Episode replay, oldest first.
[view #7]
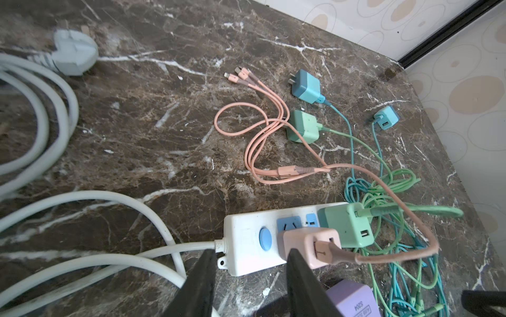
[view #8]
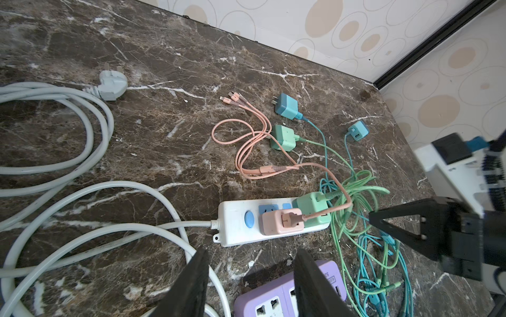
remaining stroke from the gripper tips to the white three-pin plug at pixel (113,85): 20.1 centimetres.
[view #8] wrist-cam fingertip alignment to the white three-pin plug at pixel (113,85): Left by 18.6 centimetres / up by 6.2 centimetres.
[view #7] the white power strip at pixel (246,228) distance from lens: 17.7 centimetres.
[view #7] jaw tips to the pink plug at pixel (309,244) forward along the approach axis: 4.1 centimetres.
